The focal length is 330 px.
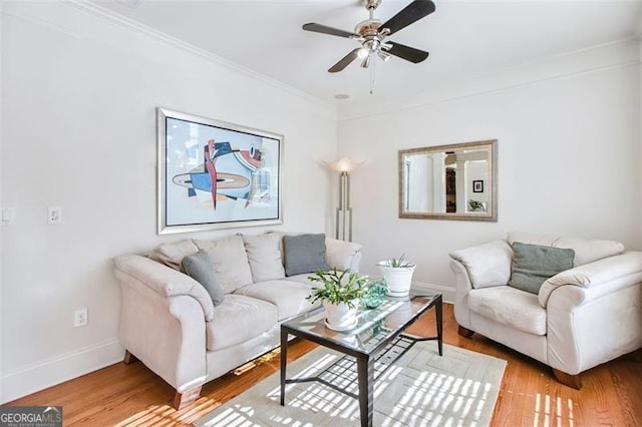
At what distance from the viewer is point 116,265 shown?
236 centimetres

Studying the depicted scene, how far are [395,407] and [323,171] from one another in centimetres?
317

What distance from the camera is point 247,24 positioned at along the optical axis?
2.54 m

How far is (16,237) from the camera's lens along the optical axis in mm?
2021

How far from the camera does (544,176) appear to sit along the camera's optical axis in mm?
3215

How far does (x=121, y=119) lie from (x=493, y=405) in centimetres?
316

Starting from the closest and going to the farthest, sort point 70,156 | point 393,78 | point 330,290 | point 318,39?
point 330,290
point 70,156
point 318,39
point 393,78

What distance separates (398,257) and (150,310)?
2951mm

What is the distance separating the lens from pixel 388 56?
7.93ft

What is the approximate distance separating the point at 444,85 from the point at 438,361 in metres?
2.93

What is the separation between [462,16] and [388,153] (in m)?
1.97

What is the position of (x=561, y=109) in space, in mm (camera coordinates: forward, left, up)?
(3117, -2281, 986)

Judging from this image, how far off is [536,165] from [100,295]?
3.98m

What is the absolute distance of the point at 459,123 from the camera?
371cm

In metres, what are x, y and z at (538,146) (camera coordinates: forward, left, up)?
(3.23, -2.14, 0.66)

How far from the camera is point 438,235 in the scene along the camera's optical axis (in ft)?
12.7

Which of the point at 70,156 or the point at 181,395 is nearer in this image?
the point at 181,395

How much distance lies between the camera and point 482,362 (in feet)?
7.87

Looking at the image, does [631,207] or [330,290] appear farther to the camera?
[631,207]

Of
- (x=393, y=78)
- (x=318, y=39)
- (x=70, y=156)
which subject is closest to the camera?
(x=70, y=156)

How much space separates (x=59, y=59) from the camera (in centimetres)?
219

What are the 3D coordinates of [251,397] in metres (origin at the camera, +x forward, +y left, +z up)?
(2.00, 0.43, -1.12)

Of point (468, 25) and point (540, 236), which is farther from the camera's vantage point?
point (540, 236)
